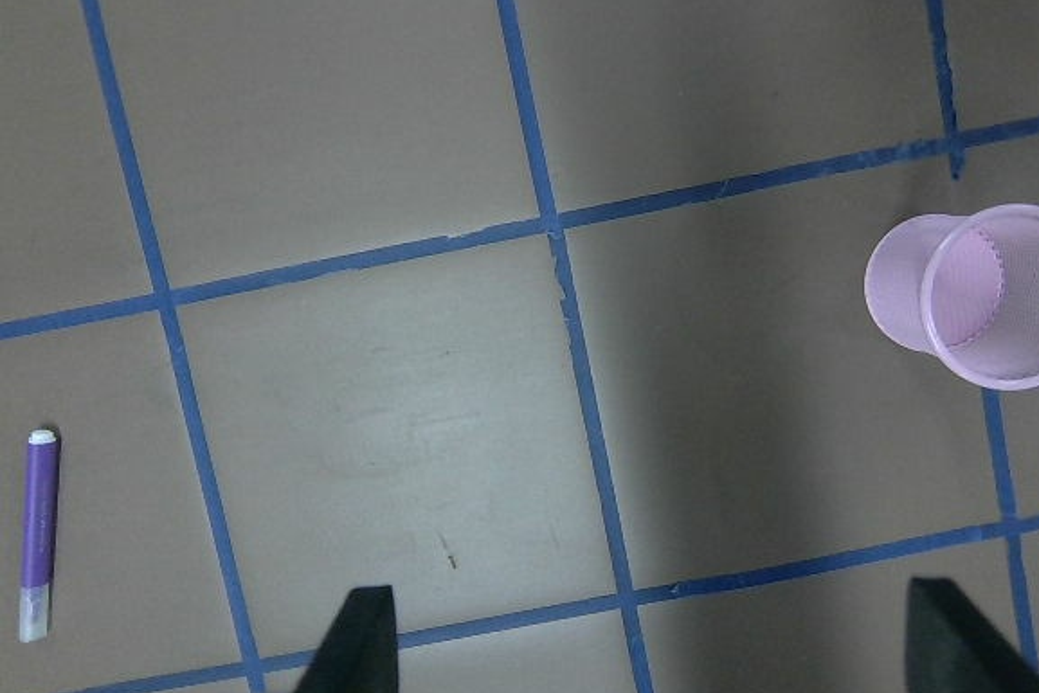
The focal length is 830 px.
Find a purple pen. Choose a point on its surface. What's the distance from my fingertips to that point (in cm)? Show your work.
Where the fingertips would meet: at (645, 599), depth: about 16.0 cm
Purple pen: at (42, 472), depth: about 51.0 cm
Forward = object depth - fingertip depth = 51.0 - 16.0 = 35.0 cm
Right of the fingertips: about -34.3 cm
Down from the fingertips: about 4.8 cm
Total distance = sqrt(forward^2 + right^2 + down^2) = sqrt(35.0^2 + (-34.3)^2 + 4.8^2) = 49.2 cm
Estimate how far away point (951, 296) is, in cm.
49.9
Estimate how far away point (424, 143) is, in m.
0.496
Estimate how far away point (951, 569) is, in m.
0.518
